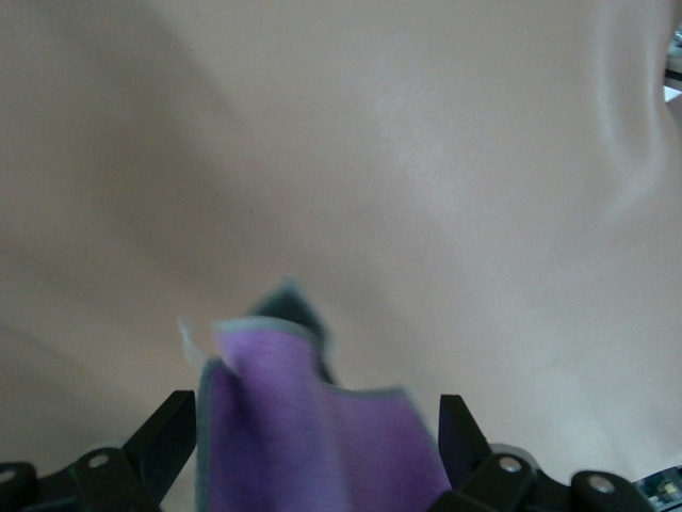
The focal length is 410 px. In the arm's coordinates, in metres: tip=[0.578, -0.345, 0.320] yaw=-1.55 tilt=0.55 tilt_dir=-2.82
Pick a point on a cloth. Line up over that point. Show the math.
Cloth: pixel (290, 442)
Spot straight below the gripper: (318, 416)
Offset right in the picture ≈ -0.012 m
Offset up in the picture ≈ 0.010 m, after correcting for the viewing angle (in raw pixels, the point is below the landing spot)
Picture right, in the arm's axes = (cos(yaw), sin(yaw)) = (cos(-1.55), sin(-1.55)) = (0.021, -1.000)
Picture up, in the arm's axes = (-sin(yaw), cos(yaw)) = (1.000, 0.021)
Move = offset right * picture right + offset up * picture up = -0.012 * (0.021, -1.000) + 0.010 * (1.000, 0.021) = (0.010, 0.012) m
Target = tip + move = (0.578, -0.345) + (0.010, 0.012) = (0.588, -0.333) m
Distance to move = sqrt(0.010^2 + 0.012^2) = 0.016 m
Lined up before the move (within 0.02 m)? 0.016 < 0.02, so yes
